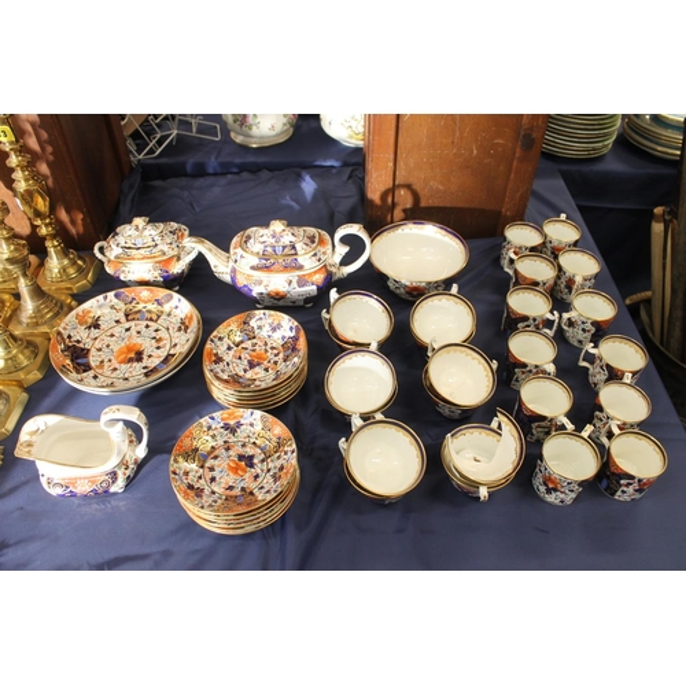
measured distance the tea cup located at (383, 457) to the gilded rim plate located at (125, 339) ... 379 mm
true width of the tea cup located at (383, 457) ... 94 mm
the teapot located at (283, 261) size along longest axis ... 242 mm
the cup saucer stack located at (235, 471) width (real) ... 145 mm
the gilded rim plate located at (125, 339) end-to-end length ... 202 mm
